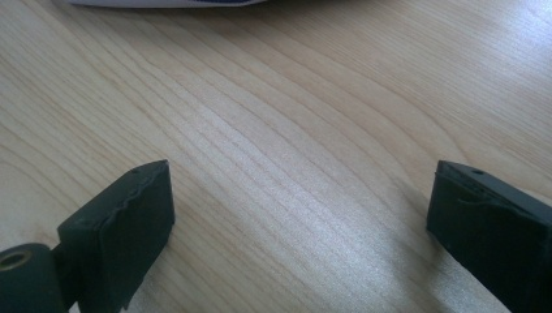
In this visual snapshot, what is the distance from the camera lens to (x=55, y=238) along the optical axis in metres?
0.096

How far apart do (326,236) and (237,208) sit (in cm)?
3.2

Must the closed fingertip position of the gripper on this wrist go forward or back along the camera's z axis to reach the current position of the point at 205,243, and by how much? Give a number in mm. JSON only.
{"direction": "back", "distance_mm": 18}

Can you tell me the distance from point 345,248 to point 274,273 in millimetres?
25

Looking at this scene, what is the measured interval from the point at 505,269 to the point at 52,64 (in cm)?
18.5

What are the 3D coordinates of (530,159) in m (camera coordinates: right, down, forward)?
(0.099, 0.001, 0.108)

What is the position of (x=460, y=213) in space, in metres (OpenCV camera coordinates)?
(0.048, 0.015, 0.073)

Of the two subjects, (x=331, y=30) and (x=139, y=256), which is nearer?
(x=139, y=256)

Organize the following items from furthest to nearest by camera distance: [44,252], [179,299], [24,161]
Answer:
1. [24,161]
2. [179,299]
3. [44,252]

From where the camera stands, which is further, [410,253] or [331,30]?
[331,30]

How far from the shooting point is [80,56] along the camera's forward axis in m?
0.135

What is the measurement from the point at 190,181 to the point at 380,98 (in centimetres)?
8.7

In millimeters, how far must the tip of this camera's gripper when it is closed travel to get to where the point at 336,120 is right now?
29

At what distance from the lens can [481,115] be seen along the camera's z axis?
11.8 centimetres

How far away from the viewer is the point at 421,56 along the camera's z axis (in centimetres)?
13.4

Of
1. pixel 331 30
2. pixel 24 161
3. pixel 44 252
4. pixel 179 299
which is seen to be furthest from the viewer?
pixel 331 30

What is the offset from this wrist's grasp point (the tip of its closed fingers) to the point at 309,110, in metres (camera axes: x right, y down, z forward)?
(0.006, -0.028, 0.008)

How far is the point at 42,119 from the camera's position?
0.119 meters

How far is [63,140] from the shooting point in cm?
11.4

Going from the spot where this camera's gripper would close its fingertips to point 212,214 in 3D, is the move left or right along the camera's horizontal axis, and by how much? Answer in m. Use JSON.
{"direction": "left", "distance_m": 0.031}

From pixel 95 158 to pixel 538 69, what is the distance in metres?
0.197

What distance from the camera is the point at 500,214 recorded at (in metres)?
0.062

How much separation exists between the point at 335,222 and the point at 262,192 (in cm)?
2.8

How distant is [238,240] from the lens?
95mm

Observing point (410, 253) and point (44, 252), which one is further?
point (410, 253)

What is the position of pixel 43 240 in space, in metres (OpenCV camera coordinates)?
(-0.079, 0.028, 0.095)

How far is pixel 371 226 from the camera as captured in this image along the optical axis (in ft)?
0.318
